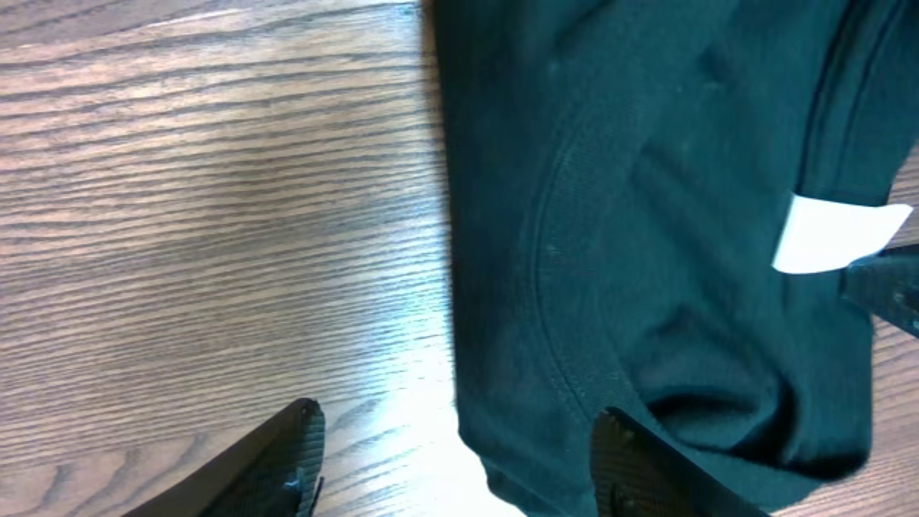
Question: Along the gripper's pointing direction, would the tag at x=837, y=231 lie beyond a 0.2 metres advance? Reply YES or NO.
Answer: NO

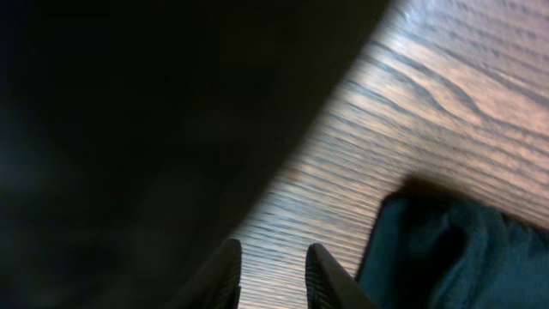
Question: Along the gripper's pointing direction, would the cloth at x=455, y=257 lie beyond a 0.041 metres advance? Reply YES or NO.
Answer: NO

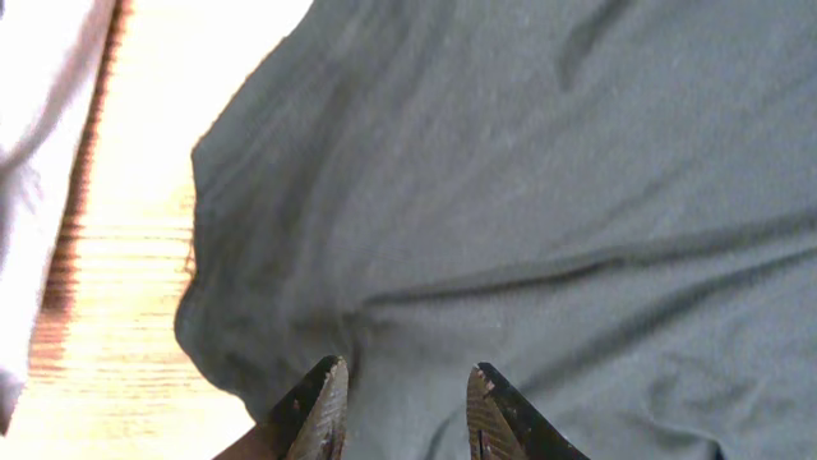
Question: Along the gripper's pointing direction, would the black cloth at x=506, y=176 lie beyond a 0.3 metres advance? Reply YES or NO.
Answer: NO

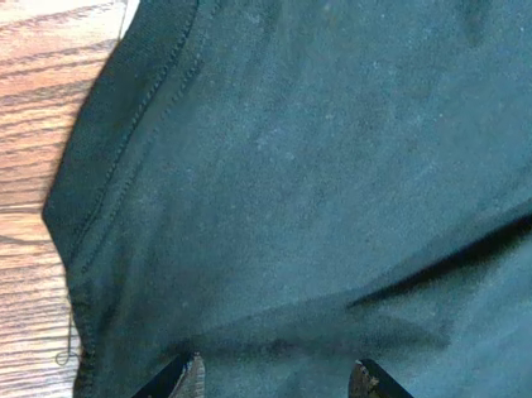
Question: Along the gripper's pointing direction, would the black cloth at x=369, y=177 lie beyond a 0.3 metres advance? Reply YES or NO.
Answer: NO

